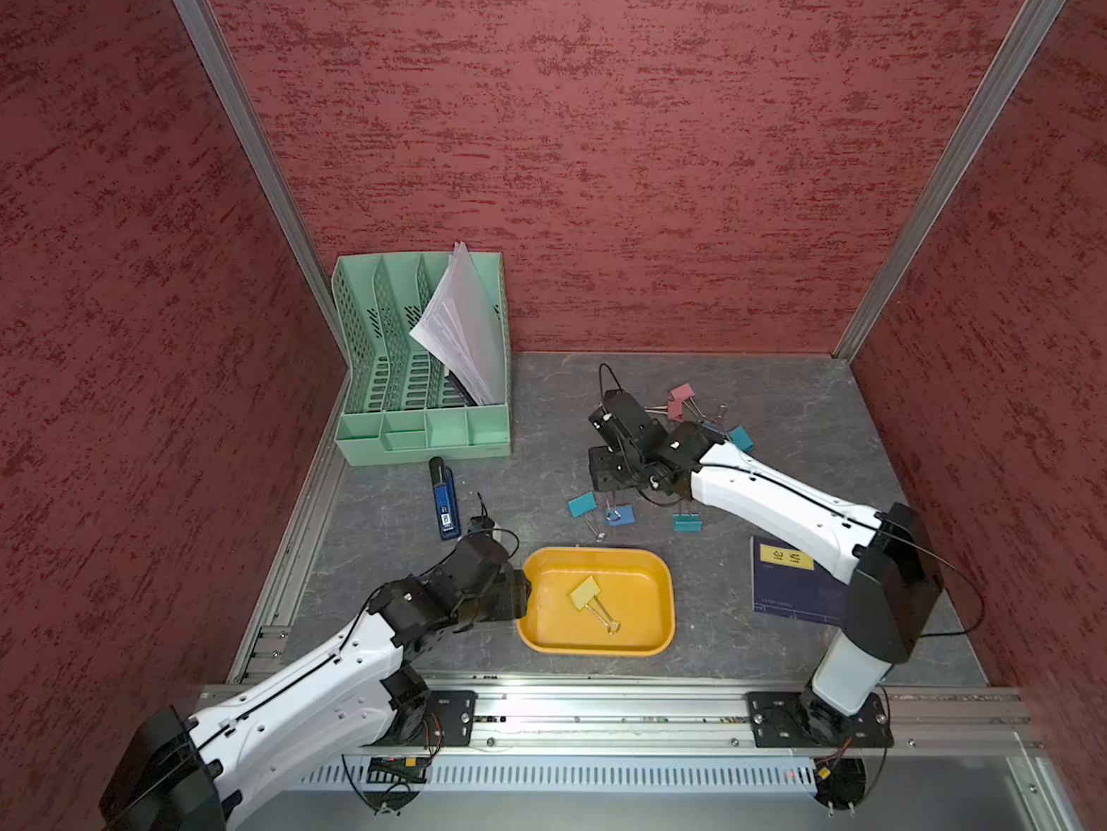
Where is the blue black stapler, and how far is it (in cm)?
(445, 488), 95.0 cm
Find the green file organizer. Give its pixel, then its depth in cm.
(400, 404), 112.0 cm
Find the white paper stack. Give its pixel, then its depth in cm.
(459, 330), 95.1 cm
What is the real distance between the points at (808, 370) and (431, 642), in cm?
101.7
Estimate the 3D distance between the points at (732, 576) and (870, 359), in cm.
62.6
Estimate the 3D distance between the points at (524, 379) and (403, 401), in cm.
27.3
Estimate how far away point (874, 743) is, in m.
0.73
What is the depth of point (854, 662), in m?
0.56
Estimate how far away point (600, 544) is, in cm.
93.6
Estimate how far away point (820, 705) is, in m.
0.66
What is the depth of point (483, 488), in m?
1.01
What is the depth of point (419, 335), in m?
0.90
